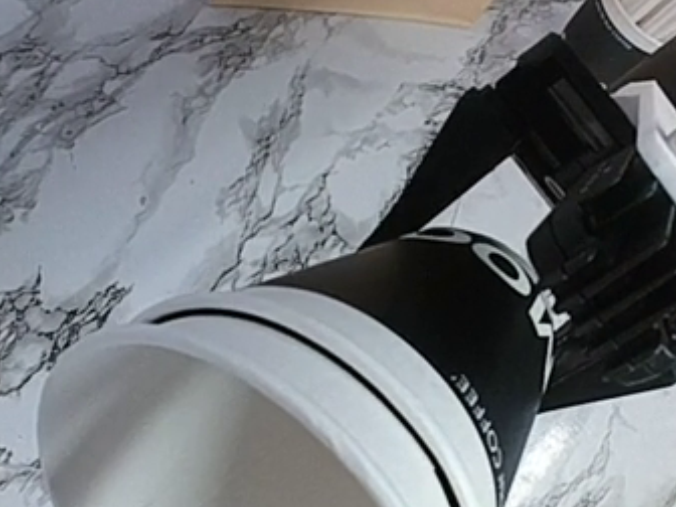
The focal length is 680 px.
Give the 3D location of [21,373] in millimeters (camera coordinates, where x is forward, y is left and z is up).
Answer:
(367, 187, -68)

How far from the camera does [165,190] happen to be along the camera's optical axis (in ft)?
1.382

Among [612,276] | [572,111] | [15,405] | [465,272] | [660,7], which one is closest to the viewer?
[612,276]

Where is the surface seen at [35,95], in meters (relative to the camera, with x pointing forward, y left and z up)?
(0.414, 0.202, 0.103)

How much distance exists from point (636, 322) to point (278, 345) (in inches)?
2.53

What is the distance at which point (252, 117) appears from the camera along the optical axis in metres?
0.451

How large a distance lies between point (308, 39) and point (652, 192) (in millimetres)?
408

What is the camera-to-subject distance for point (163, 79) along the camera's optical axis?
0.442 meters

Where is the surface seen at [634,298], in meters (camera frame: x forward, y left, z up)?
(0.112, -0.052, -0.008)

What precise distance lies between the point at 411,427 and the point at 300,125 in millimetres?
385

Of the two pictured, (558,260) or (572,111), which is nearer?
(558,260)

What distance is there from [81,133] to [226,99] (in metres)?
0.100

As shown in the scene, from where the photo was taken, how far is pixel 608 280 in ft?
0.365

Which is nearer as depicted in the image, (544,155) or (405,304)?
(405,304)

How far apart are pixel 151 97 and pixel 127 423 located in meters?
0.348

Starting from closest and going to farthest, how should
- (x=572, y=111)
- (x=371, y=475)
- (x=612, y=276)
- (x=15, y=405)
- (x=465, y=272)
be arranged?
(x=371, y=475), (x=612, y=276), (x=465, y=272), (x=572, y=111), (x=15, y=405)

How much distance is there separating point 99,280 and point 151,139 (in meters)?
0.098

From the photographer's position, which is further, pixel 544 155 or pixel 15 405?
pixel 15 405

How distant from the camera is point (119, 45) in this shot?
0.440 metres

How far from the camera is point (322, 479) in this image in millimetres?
142

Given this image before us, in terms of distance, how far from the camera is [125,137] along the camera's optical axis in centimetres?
42.4

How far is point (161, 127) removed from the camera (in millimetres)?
432

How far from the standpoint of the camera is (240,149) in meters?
0.443
